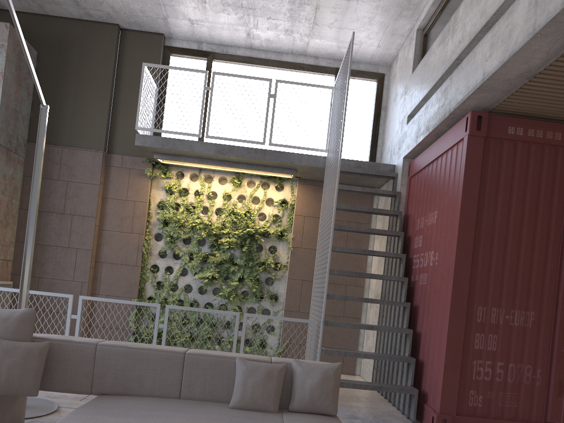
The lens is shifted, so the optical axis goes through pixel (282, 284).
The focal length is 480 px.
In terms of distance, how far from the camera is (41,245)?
7.34 metres

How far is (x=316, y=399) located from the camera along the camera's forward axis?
3.30 metres

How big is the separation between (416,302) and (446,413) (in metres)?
1.46

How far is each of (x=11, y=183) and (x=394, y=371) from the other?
601 cm

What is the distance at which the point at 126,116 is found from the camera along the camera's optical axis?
755 centimetres

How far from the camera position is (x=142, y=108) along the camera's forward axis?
6.85 m

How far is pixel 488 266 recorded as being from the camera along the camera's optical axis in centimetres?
461

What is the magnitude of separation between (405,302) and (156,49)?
5522mm

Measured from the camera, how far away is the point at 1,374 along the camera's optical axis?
121 inches

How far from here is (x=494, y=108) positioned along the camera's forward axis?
4.62m

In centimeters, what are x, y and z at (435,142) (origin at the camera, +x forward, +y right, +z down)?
(551, 175, -161)

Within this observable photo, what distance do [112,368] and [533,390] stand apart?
3.83m

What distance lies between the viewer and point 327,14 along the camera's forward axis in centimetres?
659

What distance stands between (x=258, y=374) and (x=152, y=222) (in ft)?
16.4

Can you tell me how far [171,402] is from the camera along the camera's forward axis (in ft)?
10.8

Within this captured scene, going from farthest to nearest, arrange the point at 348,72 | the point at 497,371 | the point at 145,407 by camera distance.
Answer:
the point at 348,72, the point at 497,371, the point at 145,407

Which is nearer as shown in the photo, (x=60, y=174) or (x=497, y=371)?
(x=497, y=371)

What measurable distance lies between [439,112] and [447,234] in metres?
1.37

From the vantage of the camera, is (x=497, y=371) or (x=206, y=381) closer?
(x=206, y=381)

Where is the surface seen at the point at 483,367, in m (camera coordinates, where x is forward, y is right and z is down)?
(4.60, 1.92, 0.79)

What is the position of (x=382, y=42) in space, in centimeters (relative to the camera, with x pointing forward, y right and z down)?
(715, 149, -358)

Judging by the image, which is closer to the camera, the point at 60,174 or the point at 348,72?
the point at 348,72

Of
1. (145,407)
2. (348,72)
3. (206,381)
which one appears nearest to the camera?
(145,407)
